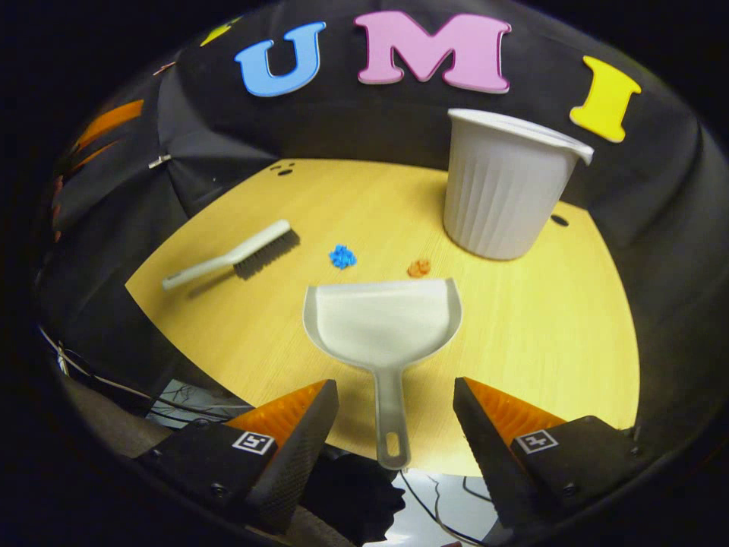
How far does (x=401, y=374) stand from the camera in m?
0.26

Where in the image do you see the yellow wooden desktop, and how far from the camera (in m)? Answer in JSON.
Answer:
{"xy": [553, 341], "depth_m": 0.265}

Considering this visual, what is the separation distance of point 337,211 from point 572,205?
2.234 ft

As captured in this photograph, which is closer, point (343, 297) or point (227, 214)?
point (343, 297)

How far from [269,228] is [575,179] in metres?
0.75

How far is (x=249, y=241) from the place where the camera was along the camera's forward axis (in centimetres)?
39.8

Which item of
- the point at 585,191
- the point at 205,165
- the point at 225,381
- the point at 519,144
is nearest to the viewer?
the point at 519,144

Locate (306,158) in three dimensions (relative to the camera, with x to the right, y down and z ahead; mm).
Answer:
(-235, -497, 820)

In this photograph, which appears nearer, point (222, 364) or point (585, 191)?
point (222, 364)

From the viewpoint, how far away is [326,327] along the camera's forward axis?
0.33 meters

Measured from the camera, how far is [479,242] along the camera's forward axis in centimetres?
36.5

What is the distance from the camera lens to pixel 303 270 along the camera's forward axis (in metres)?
0.42

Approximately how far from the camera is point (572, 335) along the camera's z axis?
0.862 feet

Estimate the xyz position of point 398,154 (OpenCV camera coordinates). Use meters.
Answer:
(0.091, -0.407, 0.646)

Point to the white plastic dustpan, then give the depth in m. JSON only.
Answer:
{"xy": [382, 327], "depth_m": 0.321}

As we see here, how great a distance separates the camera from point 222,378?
0.28m

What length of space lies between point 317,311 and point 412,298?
0.464 ft

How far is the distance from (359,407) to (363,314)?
0.474ft

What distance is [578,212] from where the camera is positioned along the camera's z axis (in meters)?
0.48

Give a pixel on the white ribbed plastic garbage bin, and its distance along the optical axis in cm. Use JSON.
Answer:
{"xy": [503, 190], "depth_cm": 27.1}
